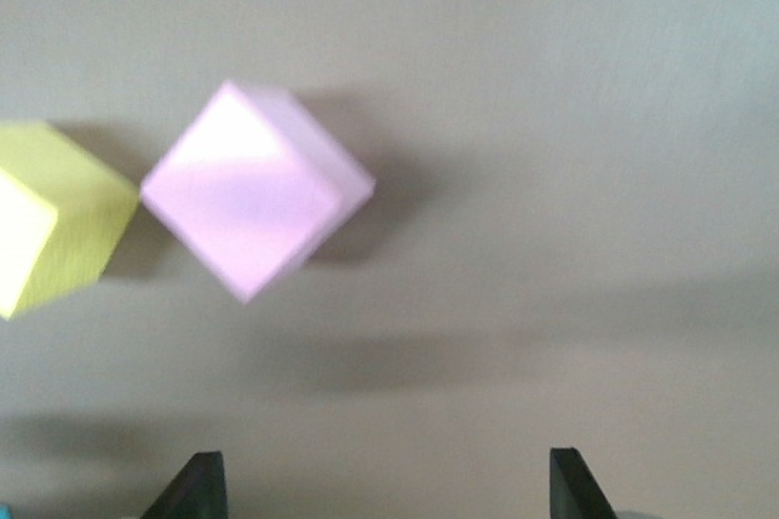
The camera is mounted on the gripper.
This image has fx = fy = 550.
Moving straight along its axis, the tool tip reaches the level of the pink block at (256, 186) after 0.061m.
Moving straight along its axis, the tool tip reaches the level of the yellow block at (49, 211) after 0.077m.
The side offset from the fingertips to the yellow block at (49, 211) works out to 0.148m to the left.
In this image, the pink block at (256, 186) sits on the gripper's left.
In my own camera frame, to point at the pink block at (256, 186) I have to go up.
